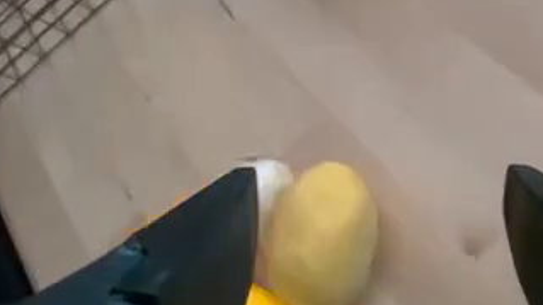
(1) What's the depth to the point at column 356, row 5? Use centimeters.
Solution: Approx. 37.4 centimeters.
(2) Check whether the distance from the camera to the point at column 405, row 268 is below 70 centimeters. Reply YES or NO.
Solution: YES.
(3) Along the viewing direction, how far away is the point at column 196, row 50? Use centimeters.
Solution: Approx. 41.9 centimeters.
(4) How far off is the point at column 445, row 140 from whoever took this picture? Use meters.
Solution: Approx. 0.321 meters.
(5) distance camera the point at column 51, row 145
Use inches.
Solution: Approx. 17.7 inches.
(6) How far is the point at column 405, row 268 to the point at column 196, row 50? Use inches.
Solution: Approx. 8.7 inches.
